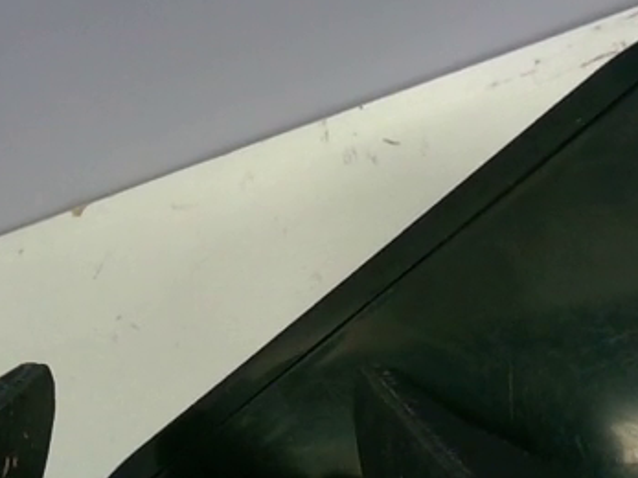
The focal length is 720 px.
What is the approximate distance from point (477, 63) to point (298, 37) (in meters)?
0.099

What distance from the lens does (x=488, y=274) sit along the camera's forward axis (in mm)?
152

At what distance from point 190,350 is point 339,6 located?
178 mm

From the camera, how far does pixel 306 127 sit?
38.6 cm

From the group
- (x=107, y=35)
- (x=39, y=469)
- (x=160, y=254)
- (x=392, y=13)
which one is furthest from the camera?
(x=160, y=254)

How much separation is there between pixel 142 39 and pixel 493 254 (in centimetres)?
20.3

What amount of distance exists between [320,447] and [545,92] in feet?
0.848

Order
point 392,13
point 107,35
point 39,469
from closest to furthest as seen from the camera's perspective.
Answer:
point 39,469
point 107,35
point 392,13

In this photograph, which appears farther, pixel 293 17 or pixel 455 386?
pixel 293 17

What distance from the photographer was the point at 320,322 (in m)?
0.159

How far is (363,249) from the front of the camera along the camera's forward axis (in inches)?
14.00

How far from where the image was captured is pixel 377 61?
352 millimetres

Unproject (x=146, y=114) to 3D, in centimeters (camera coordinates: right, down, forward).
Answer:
(-8.4, -6.0, 34.6)

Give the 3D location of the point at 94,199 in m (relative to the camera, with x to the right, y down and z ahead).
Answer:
(-0.130, -0.023, 0.407)

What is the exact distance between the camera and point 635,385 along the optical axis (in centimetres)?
13.8

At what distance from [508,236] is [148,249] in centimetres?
26.9

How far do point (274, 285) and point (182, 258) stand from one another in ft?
0.182

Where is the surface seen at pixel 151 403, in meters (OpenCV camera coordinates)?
(-0.087, 0.085, 0.360)

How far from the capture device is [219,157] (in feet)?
1.290

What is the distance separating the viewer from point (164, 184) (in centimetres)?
39.7

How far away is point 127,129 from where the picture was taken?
0.353 m

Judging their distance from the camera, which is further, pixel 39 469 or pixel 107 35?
pixel 107 35

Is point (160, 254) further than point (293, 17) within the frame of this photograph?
Yes
